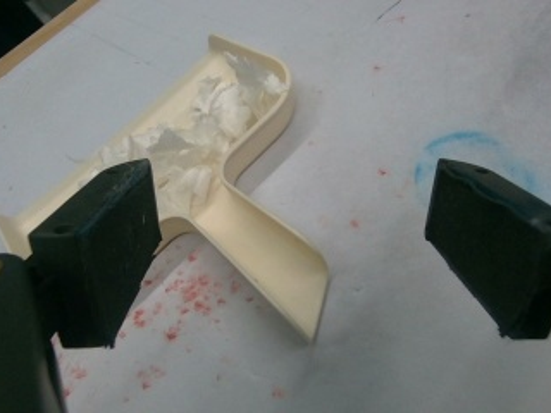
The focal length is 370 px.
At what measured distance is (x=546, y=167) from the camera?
151 mm

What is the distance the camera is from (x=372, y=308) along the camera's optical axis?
141 mm

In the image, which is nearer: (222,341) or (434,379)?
(434,379)

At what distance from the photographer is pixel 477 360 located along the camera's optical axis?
0.124 metres

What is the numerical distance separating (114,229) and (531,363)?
0.131 metres

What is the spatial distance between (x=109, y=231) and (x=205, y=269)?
9.5cm

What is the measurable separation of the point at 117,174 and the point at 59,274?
33 millimetres

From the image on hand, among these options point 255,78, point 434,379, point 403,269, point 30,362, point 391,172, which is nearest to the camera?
point 30,362

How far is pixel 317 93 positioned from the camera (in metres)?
0.210

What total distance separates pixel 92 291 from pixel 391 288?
108 mm

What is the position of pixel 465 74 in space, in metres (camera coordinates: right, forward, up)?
(0.096, 0.187, 0.066)

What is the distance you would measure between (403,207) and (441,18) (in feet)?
0.422

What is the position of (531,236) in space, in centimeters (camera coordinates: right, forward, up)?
(4.9, 7.1, -0.6)

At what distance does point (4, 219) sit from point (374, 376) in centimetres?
22.0

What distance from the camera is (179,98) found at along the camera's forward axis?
245 mm

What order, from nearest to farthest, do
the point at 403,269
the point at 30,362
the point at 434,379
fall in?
the point at 30,362, the point at 434,379, the point at 403,269

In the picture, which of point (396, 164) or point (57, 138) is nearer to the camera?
point (396, 164)

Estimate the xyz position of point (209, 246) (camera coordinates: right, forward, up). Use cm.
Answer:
(-3.1, 17.7, -1.9)

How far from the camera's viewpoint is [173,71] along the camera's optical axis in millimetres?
264

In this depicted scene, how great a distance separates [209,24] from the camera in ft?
0.929

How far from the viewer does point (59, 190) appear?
0.229 metres

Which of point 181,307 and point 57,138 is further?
point 57,138

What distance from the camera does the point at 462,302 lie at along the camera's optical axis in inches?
5.28
